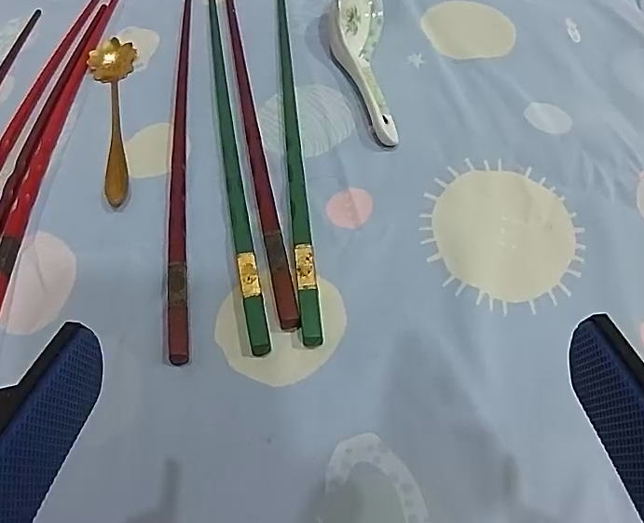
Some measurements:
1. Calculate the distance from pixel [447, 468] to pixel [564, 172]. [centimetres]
13.9 cm
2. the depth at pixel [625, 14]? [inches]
12.0 in
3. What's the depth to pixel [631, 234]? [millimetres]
218 mm
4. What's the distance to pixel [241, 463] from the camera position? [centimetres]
17.7 cm
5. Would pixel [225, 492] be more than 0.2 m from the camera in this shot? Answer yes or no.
no
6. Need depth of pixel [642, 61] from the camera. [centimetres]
27.9 cm
